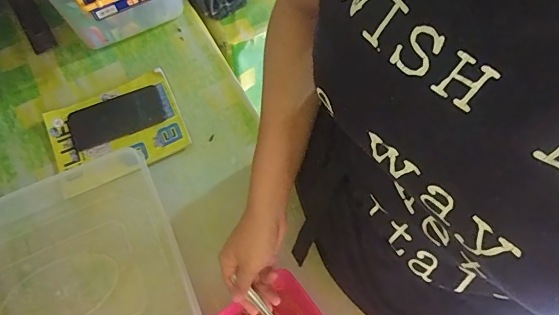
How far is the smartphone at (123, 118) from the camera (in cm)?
68.5
